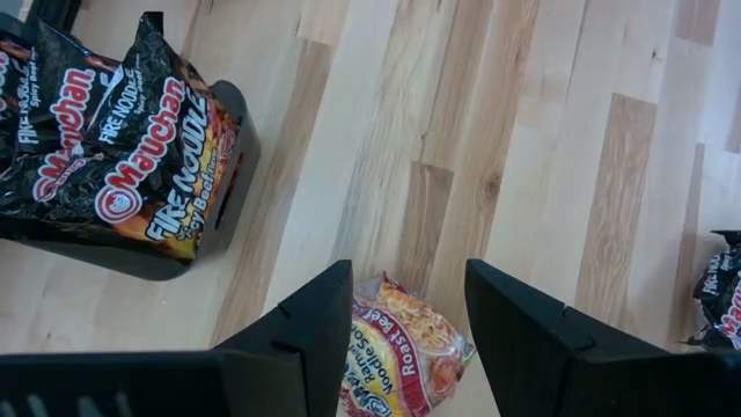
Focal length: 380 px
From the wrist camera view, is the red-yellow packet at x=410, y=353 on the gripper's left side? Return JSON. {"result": false}
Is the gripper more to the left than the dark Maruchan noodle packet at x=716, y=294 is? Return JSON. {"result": true}
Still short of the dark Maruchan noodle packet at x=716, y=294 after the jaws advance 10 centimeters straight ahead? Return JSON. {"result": true}
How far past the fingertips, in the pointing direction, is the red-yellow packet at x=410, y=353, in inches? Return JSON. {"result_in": 5.1}
